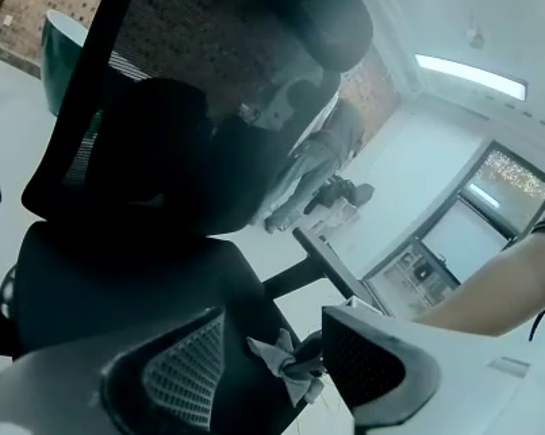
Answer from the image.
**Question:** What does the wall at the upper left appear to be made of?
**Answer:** Brick, or a brick-patterned covering

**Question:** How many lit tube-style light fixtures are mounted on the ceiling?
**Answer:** There is one lit light fixture on the ceiling.

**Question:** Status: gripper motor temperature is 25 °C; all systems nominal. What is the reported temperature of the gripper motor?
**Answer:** 25 °C

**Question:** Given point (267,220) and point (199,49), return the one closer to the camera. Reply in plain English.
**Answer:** Point (199,49) is in front.

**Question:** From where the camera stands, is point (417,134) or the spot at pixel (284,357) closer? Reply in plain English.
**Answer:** Pretty sure it's the spot at pixel (284,357).

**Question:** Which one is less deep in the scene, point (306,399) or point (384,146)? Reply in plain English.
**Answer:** Going with point (306,399).

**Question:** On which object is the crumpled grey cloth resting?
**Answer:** On the black chair's seat

